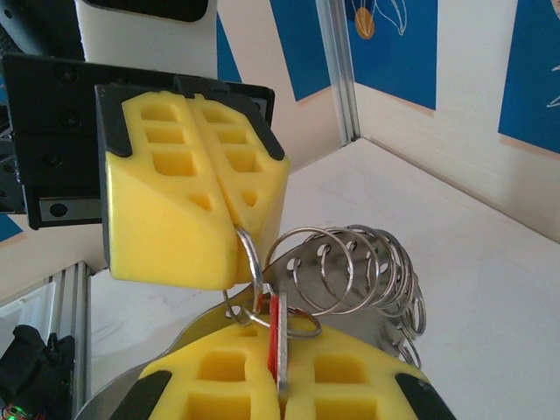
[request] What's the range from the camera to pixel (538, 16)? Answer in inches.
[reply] 15.8in.
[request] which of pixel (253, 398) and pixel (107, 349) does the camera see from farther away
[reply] Pixel (107, 349).
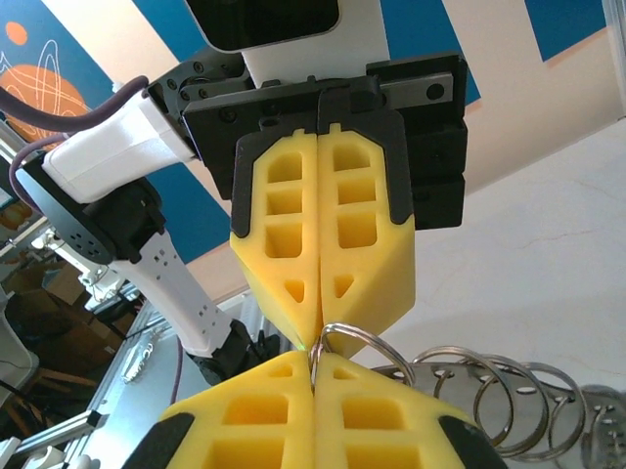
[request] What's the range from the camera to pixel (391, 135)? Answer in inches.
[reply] 4.4in.
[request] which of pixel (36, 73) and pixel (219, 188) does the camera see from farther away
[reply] Pixel (36, 73).
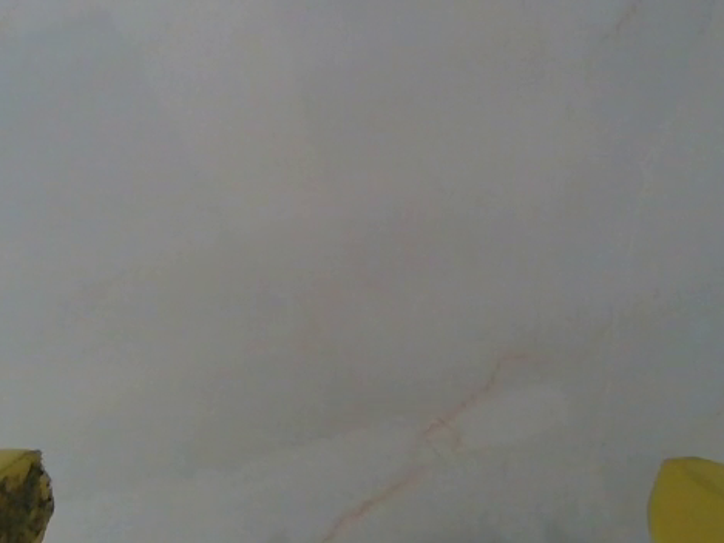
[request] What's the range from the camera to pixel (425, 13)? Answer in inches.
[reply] 9.1in.
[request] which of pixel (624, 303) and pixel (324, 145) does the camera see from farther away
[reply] Pixel (324, 145).
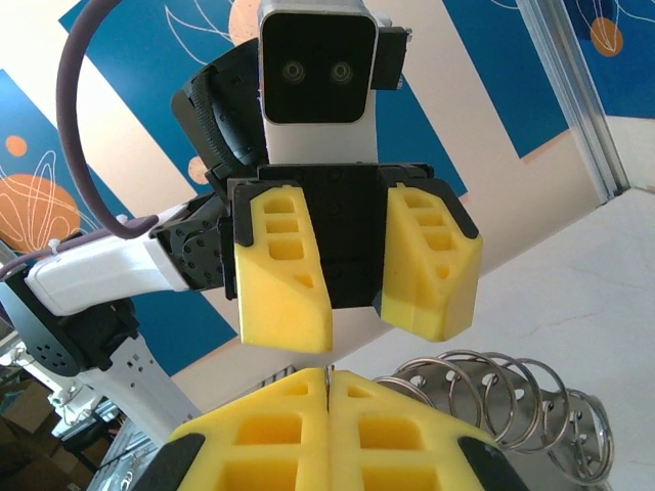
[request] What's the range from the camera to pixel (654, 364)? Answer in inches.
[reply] 17.1in.
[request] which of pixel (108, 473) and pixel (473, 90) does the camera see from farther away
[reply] Pixel (108, 473).
